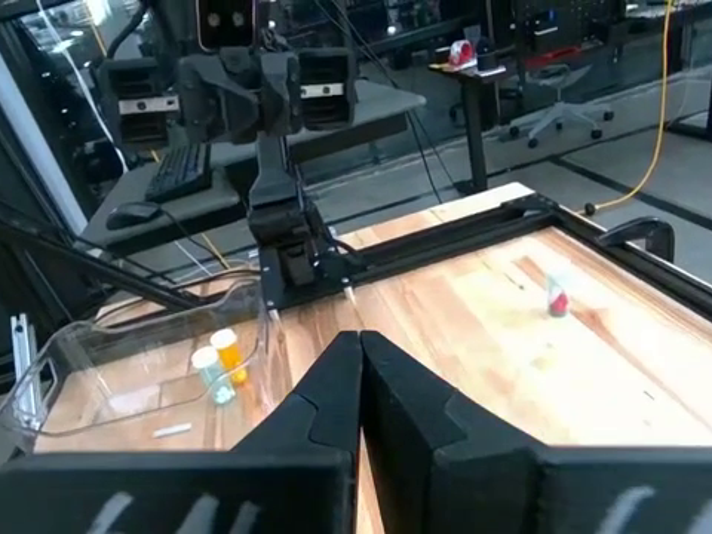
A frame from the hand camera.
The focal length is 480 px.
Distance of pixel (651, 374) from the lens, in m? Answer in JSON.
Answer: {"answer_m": 0.446}
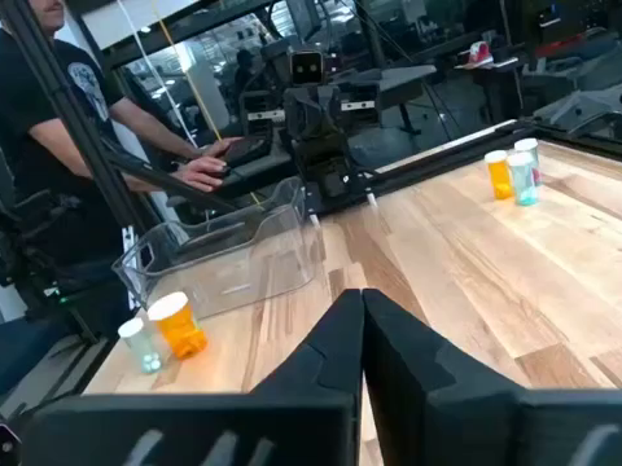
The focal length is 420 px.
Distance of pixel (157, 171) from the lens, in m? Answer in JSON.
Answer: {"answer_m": 0.735}
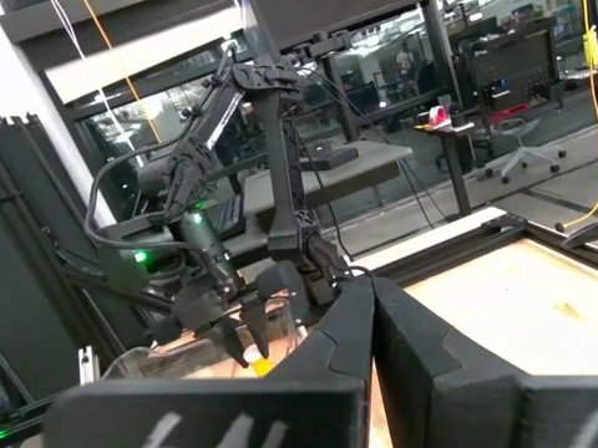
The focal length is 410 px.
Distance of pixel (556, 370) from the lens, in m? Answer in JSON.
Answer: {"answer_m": 0.397}
